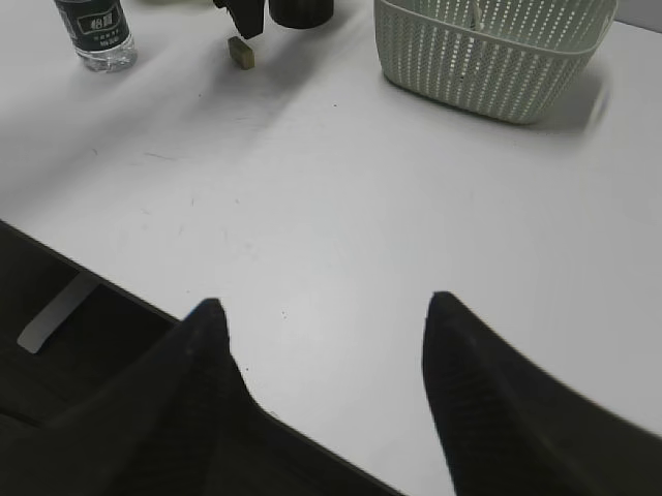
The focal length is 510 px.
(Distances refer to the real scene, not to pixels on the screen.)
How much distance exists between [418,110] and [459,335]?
435mm

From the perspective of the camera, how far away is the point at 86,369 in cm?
106.1

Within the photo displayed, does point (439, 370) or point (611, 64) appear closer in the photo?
point (439, 370)

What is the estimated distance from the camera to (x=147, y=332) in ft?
3.644

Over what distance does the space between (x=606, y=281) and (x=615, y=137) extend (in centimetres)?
16.8

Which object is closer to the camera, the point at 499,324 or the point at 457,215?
the point at 499,324

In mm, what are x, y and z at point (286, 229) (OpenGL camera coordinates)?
(-39, -1, -416)

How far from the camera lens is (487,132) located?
0.485 metres

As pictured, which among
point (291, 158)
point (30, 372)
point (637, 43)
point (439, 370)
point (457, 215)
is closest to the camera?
point (439, 370)

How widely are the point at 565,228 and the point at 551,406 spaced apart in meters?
0.375

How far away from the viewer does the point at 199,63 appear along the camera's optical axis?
0.549 m

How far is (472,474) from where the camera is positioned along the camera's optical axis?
3.58 inches

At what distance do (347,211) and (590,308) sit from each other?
197 mm

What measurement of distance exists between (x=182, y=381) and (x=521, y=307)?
12.99 inches

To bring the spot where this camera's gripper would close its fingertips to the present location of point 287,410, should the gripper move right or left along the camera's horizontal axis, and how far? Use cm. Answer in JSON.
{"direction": "left", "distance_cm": 2.8}

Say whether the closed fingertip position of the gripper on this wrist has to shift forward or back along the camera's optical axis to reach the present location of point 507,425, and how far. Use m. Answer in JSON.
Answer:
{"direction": "back", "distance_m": 0.047}

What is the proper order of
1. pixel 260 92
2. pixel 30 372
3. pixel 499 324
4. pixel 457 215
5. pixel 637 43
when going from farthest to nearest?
1. pixel 30 372
2. pixel 637 43
3. pixel 260 92
4. pixel 457 215
5. pixel 499 324

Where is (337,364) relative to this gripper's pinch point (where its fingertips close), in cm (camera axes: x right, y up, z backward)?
(0.4, -6.7, -22.6)

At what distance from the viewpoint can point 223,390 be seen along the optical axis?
11.4 centimetres

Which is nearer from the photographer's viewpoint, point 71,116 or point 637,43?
point 71,116

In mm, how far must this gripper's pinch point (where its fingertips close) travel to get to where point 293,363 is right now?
238

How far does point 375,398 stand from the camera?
333 millimetres

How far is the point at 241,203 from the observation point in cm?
43.3

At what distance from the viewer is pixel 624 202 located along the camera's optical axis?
1.417 feet

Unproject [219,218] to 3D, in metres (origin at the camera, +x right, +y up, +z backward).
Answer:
(-0.094, 0.009, -0.423)

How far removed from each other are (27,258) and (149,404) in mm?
1345

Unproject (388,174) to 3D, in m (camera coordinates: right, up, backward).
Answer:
(0.050, 0.049, -0.453)
